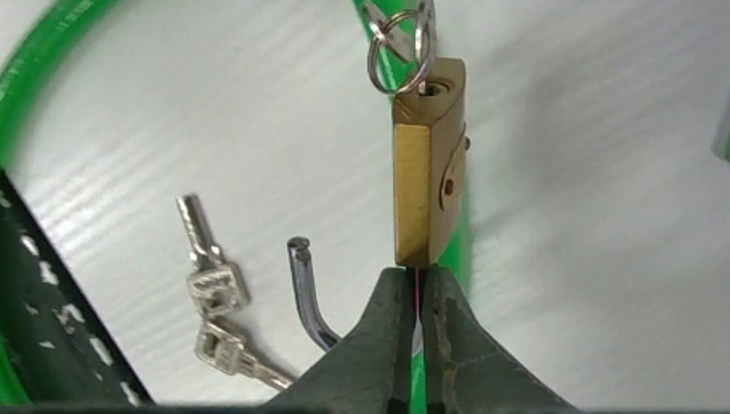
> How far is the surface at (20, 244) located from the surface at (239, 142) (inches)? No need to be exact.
4
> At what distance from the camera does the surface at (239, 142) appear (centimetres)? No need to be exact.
22
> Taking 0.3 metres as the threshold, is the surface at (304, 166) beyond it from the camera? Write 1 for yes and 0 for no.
0
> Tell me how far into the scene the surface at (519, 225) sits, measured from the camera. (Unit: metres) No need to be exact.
0.19
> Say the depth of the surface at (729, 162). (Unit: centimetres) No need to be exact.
17
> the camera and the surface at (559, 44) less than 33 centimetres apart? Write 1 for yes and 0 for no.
1
